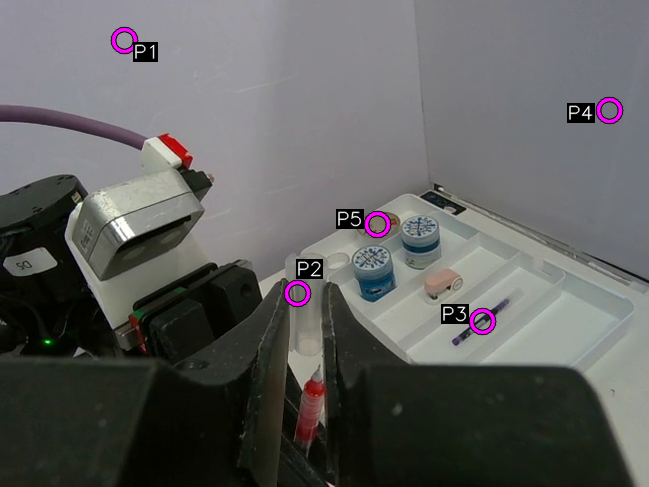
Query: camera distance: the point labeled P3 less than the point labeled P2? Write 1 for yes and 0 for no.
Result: 0
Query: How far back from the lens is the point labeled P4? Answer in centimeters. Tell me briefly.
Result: 52.1 cm or so.
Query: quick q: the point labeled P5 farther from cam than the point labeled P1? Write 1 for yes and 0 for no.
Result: 1
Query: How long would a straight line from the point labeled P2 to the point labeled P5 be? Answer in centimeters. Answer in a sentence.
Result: The distance is about 64.3 cm.
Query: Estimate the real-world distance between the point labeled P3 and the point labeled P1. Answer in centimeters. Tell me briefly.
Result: Roughly 63.3 cm in a straight line.
